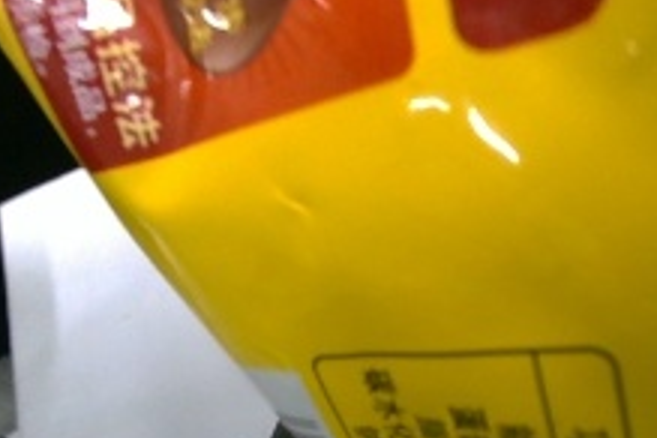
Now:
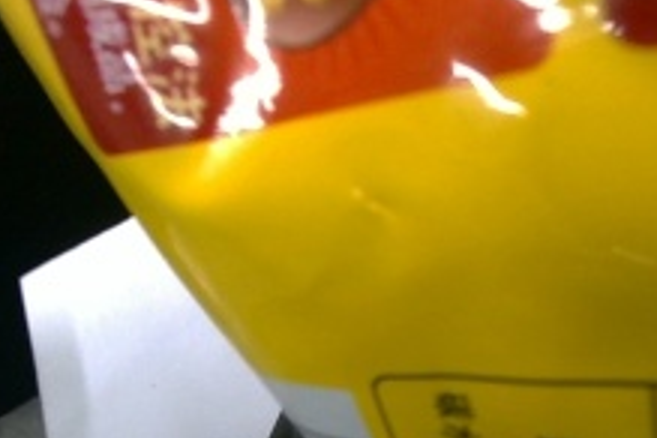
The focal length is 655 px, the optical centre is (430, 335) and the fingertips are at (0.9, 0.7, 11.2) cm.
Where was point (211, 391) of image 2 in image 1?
[186, 327]
